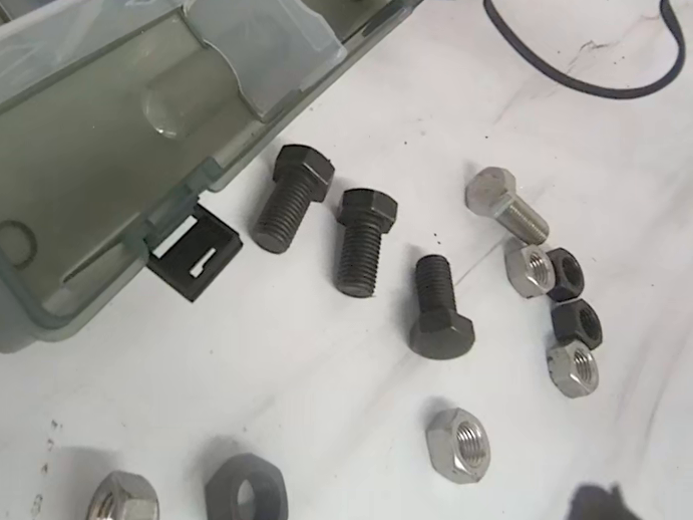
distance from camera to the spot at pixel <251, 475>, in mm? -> About 228 mm from the camera.
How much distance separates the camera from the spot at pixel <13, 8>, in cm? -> The spot at pixel <13, 8> sits about 21.2 cm away.
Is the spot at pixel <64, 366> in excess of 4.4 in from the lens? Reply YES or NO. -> YES
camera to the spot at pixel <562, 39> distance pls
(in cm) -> Roughly 52.7 cm.
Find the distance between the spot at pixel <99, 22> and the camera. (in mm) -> Estimated at 206 mm.
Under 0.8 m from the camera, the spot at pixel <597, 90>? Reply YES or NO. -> YES
